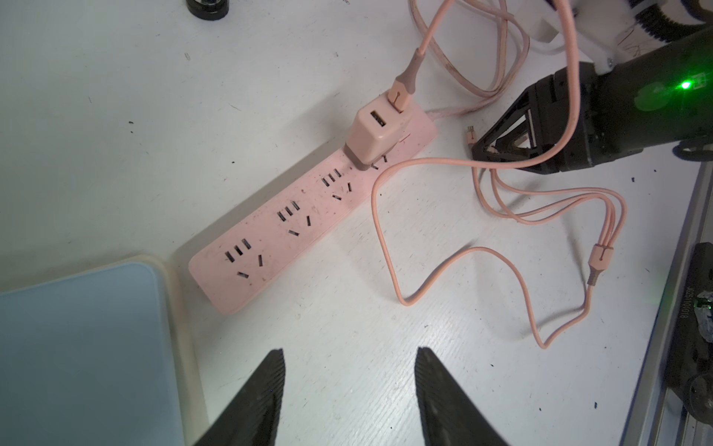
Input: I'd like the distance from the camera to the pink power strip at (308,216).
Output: ~18.5 centimeters
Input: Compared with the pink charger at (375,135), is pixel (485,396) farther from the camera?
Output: Yep
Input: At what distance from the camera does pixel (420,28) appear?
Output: ~30.5 centimeters
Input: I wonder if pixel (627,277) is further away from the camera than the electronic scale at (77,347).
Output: Yep
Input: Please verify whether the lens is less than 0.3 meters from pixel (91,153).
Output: Yep
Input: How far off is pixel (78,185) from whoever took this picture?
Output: ~18.0 centimeters
